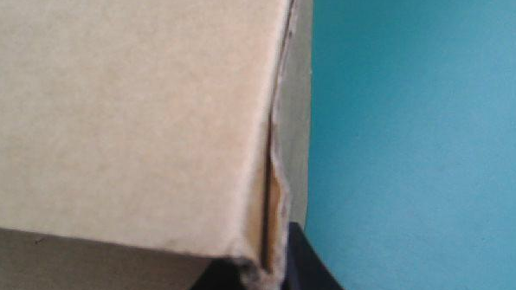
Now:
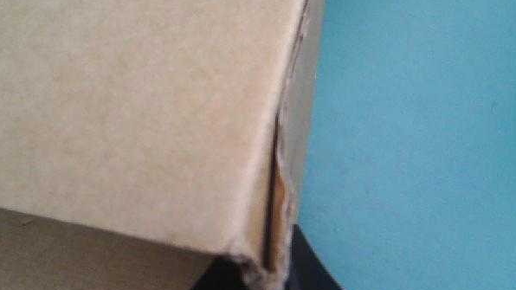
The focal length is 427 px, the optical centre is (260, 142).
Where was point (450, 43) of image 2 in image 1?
out of view
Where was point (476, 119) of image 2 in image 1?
out of view
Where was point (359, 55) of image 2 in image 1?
[470, 144]
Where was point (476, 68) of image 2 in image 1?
out of view
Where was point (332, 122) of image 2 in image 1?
[430, 233]
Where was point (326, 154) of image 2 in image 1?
[422, 280]
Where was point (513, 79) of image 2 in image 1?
out of view
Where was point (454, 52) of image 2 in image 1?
out of view
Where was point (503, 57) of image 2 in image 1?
out of view
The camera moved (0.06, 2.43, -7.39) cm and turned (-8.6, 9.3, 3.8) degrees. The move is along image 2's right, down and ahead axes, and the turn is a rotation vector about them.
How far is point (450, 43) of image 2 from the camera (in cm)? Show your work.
In image 1: out of view, so can't triangulate
Depth by eye ≈ 34.2 cm
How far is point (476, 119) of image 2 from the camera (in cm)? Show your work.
In image 1: out of view, so can't triangulate
Depth by eye ≈ 32.5 cm
